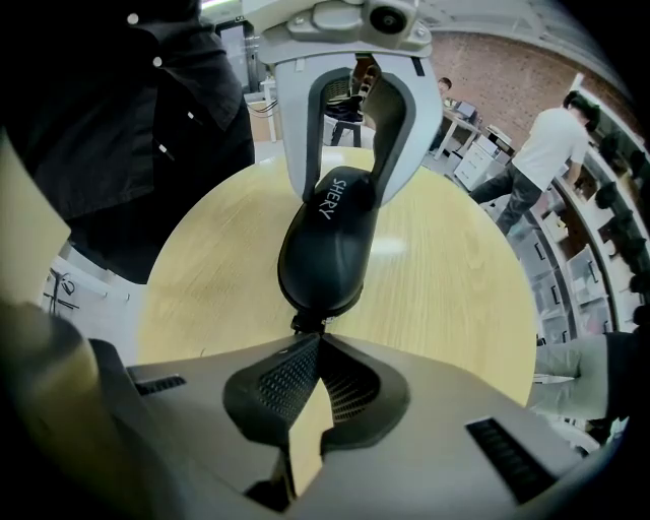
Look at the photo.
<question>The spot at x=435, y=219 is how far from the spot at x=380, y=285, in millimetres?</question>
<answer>150mm</answer>
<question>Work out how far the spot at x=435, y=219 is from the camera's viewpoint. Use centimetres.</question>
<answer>19.8cm</answer>
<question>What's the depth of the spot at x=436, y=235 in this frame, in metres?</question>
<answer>0.185m</answer>
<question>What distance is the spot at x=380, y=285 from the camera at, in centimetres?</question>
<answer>14.8cm</answer>
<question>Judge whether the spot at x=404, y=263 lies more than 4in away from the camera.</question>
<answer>Yes</answer>
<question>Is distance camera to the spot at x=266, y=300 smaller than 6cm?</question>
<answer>No</answer>
